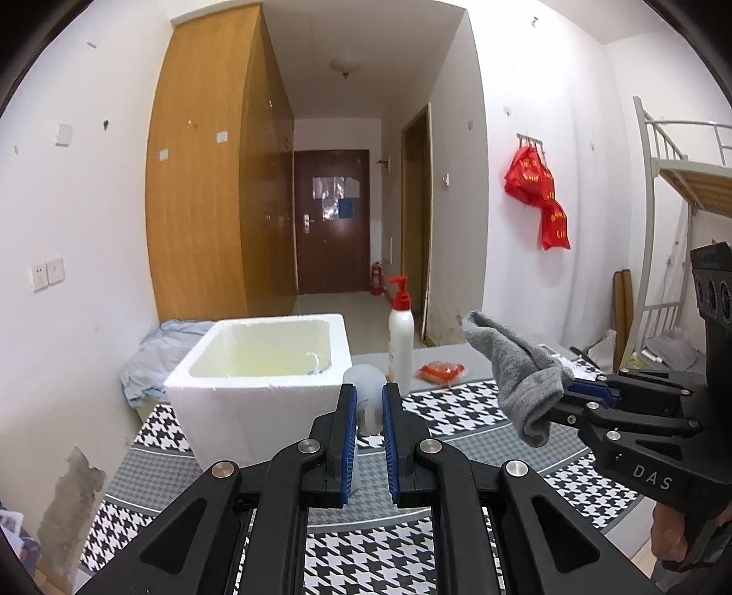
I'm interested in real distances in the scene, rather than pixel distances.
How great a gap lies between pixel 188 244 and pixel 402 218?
2129 mm

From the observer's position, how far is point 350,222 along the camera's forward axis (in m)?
3.744

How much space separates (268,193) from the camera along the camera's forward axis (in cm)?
192.0

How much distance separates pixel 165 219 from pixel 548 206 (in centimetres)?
209.8

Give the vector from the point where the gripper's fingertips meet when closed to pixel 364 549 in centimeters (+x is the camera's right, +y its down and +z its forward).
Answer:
(-0.3, 19.4, 8.0)

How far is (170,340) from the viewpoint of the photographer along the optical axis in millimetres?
1196

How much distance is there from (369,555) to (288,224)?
3414mm

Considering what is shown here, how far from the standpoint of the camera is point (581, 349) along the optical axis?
69.20 inches

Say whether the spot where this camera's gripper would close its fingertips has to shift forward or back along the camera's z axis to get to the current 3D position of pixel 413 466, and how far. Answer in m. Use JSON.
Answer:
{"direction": "back", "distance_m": 0.056}

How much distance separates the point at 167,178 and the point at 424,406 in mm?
1589

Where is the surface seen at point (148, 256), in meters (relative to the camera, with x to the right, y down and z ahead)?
(-1.220, -0.348, 1.189)

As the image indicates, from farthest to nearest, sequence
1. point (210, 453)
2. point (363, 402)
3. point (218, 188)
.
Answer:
point (218, 188) > point (210, 453) > point (363, 402)

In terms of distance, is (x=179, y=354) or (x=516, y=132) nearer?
(x=179, y=354)

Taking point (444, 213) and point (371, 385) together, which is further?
point (444, 213)

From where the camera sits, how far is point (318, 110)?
9.548ft

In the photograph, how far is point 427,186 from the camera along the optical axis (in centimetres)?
212.4

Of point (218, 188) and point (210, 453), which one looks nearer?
point (210, 453)

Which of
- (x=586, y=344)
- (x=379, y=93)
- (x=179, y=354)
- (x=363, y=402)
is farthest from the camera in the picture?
(x=379, y=93)

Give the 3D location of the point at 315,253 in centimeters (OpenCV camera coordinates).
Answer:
(-73.0, -90.1, 380.7)

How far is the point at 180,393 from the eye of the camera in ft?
0.670

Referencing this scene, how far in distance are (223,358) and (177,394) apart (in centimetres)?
12.4

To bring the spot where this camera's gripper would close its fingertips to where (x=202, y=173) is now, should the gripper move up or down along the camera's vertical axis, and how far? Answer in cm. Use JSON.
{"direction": "up", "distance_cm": 77.2}

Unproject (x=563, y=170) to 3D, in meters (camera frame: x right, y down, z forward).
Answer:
(1.231, -0.928, 1.271)

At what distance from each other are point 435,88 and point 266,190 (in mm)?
1537

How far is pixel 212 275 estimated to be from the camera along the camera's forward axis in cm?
130.7

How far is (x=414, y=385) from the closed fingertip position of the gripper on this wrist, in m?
0.388

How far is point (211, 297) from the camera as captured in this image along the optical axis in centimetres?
134.4
